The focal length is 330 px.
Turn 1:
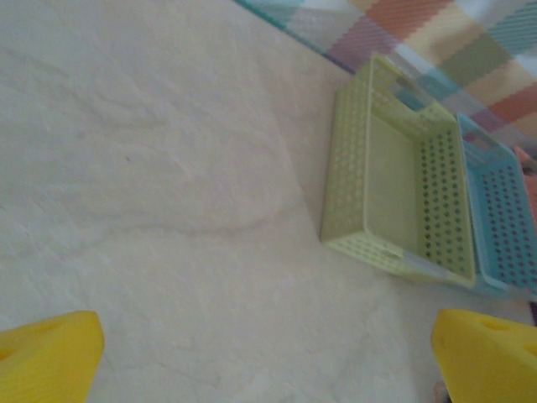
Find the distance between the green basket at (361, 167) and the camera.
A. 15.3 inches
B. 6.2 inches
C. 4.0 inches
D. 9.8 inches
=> A
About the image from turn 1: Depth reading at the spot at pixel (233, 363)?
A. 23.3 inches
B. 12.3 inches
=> B
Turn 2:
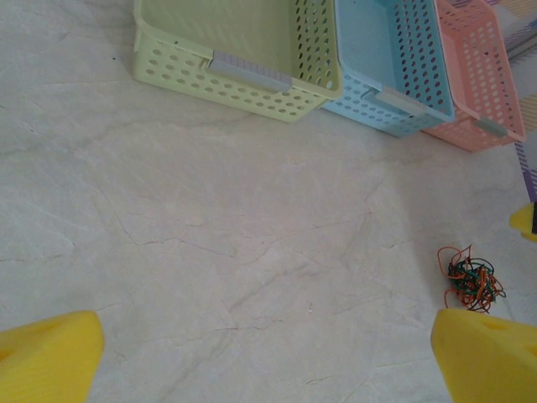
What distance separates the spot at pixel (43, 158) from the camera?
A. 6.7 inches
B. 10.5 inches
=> B
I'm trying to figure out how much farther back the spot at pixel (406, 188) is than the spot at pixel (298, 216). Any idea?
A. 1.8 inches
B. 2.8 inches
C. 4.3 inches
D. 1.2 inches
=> C
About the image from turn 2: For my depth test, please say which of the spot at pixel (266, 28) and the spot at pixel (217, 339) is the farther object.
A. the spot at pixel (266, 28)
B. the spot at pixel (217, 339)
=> A
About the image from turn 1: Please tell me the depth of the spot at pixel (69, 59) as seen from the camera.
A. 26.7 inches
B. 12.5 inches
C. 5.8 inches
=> B
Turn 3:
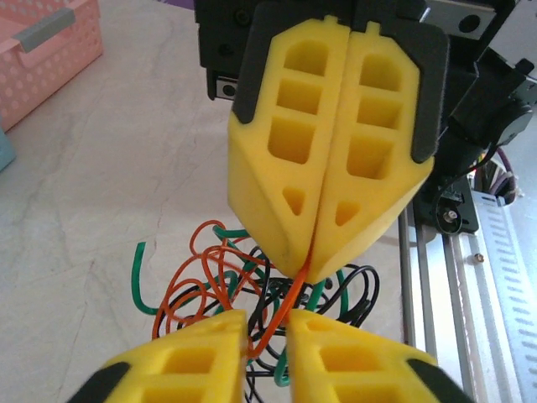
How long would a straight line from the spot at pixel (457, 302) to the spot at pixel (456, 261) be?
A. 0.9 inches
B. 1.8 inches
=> B
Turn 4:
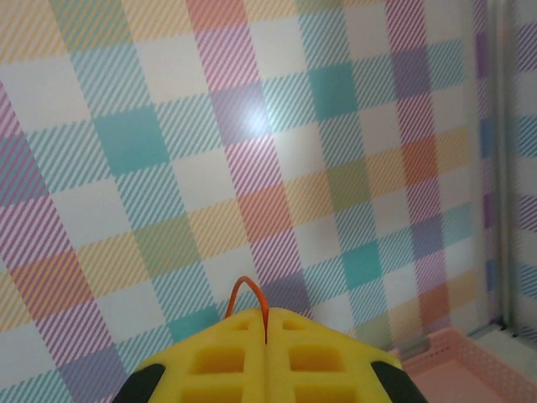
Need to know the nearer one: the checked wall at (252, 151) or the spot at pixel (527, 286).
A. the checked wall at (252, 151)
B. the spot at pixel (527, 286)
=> A
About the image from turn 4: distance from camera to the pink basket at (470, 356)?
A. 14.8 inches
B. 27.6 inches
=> B
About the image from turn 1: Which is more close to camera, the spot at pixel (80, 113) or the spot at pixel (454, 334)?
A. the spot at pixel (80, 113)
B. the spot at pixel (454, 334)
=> B
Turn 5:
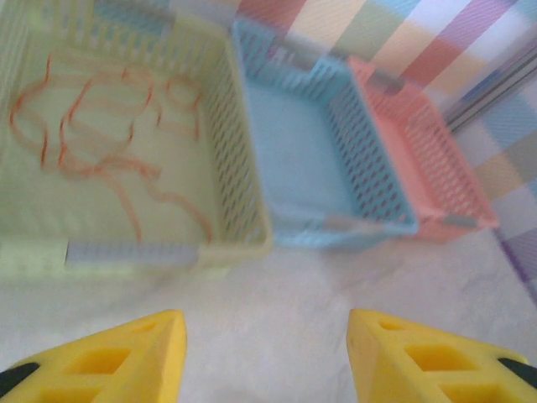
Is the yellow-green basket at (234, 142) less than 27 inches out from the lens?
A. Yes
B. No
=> A
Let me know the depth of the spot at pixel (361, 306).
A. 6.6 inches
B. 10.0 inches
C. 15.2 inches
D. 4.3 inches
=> C
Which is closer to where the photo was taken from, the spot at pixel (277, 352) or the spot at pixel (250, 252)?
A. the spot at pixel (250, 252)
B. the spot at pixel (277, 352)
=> A
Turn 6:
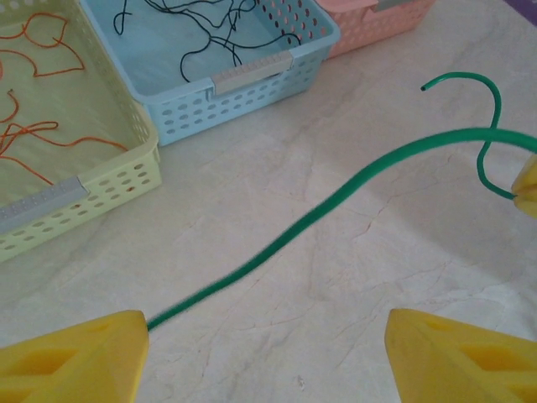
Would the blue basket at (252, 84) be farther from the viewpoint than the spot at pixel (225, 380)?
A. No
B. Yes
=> B
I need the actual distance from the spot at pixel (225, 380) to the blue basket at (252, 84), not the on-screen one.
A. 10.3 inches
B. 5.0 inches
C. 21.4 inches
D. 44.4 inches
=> A
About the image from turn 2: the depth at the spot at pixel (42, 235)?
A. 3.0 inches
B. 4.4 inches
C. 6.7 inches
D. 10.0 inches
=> D
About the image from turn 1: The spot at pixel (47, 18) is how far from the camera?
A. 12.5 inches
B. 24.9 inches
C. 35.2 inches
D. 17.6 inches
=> A
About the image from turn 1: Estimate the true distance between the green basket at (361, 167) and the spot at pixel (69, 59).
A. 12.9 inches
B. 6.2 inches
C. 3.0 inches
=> A
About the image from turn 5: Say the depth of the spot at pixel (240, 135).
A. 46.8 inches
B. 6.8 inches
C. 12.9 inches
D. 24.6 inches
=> C
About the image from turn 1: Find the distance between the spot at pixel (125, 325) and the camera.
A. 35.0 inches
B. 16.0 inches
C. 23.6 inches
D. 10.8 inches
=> D
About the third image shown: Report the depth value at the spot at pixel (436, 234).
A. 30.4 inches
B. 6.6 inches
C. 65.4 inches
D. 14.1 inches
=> D
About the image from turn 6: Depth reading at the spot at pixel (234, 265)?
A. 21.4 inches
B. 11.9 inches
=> B
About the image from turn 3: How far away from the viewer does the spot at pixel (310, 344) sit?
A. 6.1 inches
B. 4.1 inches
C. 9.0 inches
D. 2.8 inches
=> D
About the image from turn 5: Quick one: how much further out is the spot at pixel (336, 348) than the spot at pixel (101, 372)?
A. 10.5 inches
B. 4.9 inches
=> A
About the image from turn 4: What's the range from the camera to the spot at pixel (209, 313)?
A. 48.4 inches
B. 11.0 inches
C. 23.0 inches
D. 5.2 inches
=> C
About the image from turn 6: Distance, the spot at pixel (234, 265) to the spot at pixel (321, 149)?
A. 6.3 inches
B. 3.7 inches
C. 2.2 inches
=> A
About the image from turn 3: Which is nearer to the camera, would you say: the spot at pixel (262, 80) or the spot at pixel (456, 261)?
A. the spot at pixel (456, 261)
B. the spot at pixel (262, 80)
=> B
